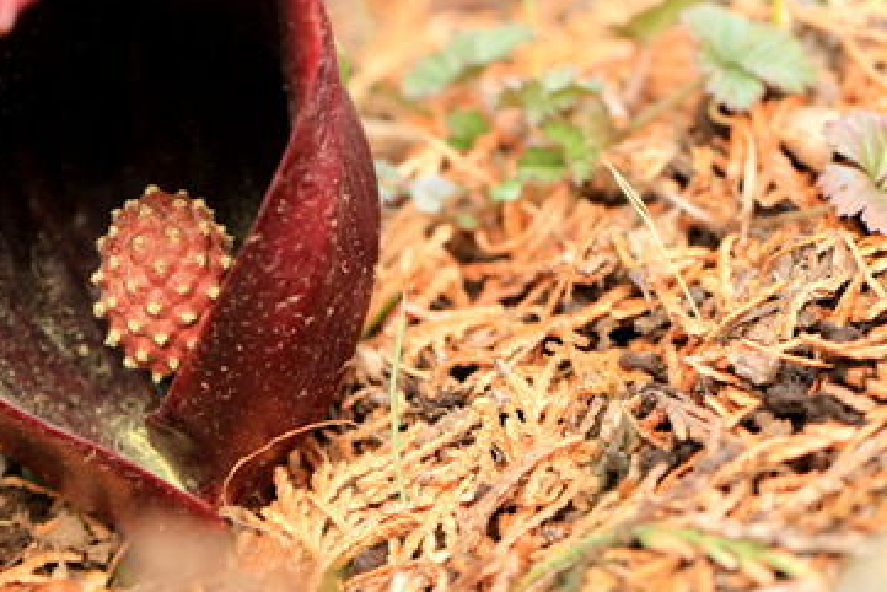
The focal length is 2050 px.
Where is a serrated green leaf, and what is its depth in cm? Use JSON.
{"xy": [463, 60], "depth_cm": 39.5}
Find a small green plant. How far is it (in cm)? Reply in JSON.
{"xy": [745, 57], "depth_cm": 36.9}
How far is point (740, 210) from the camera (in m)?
0.359
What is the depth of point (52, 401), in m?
0.341
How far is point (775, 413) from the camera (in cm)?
31.1
